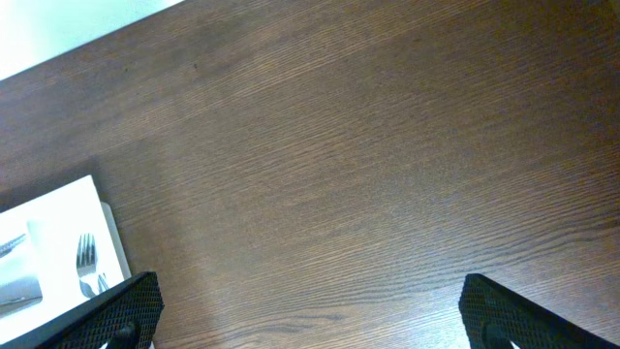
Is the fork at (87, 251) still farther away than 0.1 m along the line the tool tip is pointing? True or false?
True.
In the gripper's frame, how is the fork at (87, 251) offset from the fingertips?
Left 0.256 m, down 0.161 m, forward 0.217 m.
